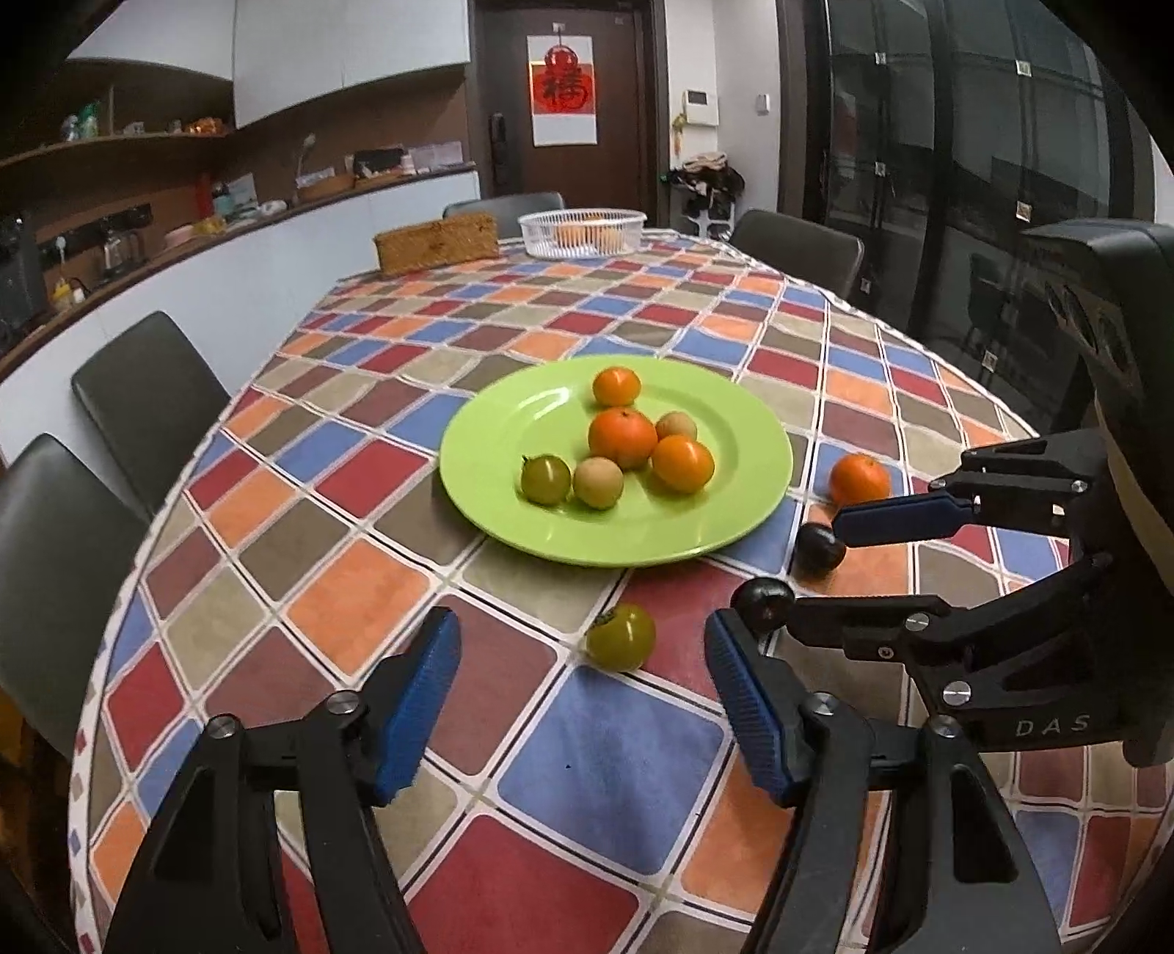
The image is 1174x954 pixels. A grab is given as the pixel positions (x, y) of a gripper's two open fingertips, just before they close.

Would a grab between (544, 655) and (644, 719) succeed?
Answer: No

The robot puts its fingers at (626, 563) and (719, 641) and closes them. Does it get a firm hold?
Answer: No

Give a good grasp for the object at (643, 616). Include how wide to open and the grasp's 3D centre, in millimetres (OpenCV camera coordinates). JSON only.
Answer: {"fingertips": [[562, 646], [679, 652]], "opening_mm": 49, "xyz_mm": [16, 63, 182]}

